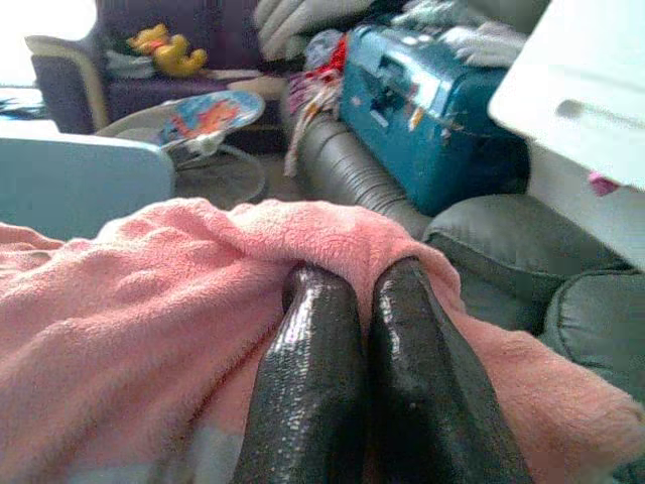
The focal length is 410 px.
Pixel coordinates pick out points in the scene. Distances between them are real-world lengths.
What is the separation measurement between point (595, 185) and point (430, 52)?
1.445 ft

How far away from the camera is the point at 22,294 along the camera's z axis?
9.8 cm

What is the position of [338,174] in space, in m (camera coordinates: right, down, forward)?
(0.035, -0.158, 1.045)

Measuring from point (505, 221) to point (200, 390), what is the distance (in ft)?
1.88

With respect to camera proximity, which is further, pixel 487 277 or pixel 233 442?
pixel 487 277

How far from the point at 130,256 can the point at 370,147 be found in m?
0.95

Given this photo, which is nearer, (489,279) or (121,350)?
(121,350)

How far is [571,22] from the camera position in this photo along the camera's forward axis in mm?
499

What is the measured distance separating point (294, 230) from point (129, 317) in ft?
0.14

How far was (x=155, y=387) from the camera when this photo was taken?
8.8cm

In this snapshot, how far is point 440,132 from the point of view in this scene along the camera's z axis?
705 millimetres

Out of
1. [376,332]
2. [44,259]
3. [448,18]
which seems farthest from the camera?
[448,18]

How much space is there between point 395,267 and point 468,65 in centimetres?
72.6

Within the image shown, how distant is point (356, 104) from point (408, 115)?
12.05 inches

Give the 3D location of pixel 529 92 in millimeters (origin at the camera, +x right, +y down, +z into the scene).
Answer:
(270, -191, 540)

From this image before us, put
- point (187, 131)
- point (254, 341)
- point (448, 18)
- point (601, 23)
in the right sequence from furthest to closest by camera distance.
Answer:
point (187, 131), point (448, 18), point (601, 23), point (254, 341)

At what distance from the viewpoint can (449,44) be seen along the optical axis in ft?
2.59

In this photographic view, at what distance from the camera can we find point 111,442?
8.2 centimetres

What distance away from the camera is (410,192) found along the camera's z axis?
818 mm

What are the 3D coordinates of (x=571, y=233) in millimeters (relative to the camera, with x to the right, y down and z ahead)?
(333, -5, 552)

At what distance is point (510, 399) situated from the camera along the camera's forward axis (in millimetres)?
80

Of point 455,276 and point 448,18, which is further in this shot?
point 448,18

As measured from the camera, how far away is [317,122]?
49.91 inches
